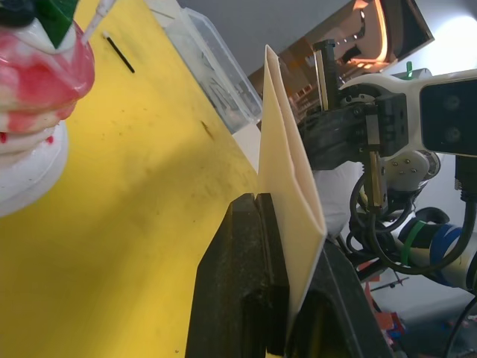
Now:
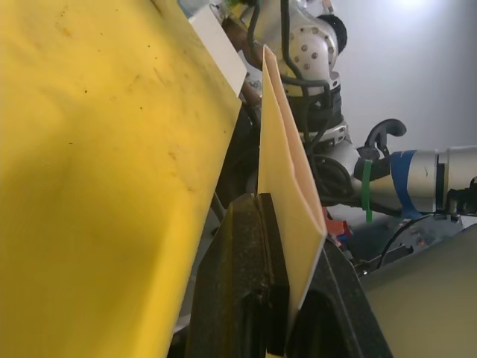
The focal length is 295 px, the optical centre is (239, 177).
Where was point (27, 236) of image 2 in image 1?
[116, 331]
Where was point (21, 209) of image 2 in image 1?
[114, 311]
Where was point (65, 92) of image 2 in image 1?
[145, 217]
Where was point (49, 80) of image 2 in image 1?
[136, 210]
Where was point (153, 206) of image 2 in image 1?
hidden
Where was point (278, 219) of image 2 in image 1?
on the gripper
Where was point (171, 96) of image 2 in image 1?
[216, 206]
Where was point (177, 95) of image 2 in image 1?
[222, 204]
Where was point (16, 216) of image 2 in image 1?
[111, 316]
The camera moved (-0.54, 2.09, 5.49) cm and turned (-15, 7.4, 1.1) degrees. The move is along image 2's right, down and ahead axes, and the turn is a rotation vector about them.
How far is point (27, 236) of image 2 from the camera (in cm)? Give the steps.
Same point in image 1: (116, 331)
Lens distortion: small
With the camera's turn undone = (116, 331) rotated by (15, -7.4, -1.1) degrees = (85, 251)
Parallax in x = 85 - 27 = 58 px
Pixels from centre = 85 - 239 = -154 px
Depth = (focal length · move right - pixels from centre · move ahead) / parallax = (295 · (-0.54) - (-154) · 5.49) / 58 = (-159.3 - (-845.46)) / 58 = 686.16 / 58 = 11.8 cm
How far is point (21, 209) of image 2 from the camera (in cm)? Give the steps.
Same point in image 1: (114, 311)
Lens distortion: small
With the camera's turn undone = (114, 311) rotated by (15, -7.4, -1.1) degrees = (81, 234)
Parallax in x = 81 - 21 = 60 px
Pixels from centre = 81 - 239 = -158 px
Depth = (focal length · move right - pixels from centre · move ahead) / parallax = (295 · (-0.54) - (-158) · 5.49) / 60 = (-159.3 - (-867.42)) / 60 = 708.12 / 60 = 11.8 cm
